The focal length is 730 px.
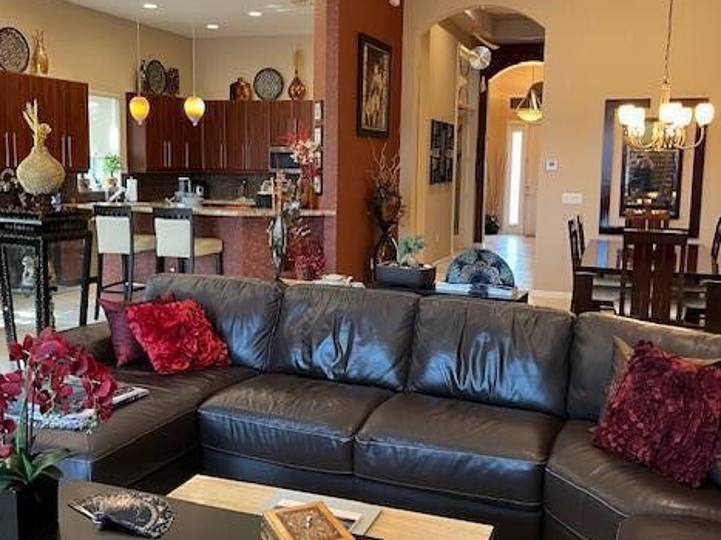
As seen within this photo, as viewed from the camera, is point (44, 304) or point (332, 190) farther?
point (332, 190)

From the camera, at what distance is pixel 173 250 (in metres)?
6.30

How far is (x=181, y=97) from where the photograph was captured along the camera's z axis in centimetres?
1054

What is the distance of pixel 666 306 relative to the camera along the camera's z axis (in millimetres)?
4505

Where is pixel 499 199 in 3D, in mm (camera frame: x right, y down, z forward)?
(3050, -1546, 15910)

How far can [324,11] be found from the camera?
21.1ft

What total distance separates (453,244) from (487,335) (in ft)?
27.1

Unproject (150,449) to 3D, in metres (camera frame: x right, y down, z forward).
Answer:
(-0.80, 0.69, 2.80)

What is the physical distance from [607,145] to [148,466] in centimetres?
627

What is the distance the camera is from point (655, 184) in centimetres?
754

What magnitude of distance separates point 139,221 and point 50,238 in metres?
2.44

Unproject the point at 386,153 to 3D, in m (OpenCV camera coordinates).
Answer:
(0.29, -1.28, 7.94)

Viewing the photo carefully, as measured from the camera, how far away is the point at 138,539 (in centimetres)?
195

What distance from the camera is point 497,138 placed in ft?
51.5

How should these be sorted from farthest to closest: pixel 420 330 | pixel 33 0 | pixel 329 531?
pixel 33 0 → pixel 420 330 → pixel 329 531

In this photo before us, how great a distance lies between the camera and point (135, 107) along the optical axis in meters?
8.34

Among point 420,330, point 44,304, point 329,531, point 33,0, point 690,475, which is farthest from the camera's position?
point 33,0

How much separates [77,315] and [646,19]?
6294 millimetres

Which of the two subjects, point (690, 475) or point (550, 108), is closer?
point (690, 475)

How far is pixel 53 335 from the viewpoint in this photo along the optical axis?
198 cm

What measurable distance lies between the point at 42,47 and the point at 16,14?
1.37 ft

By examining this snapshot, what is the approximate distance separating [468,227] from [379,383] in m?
9.20

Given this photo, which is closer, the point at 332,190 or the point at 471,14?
the point at 332,190
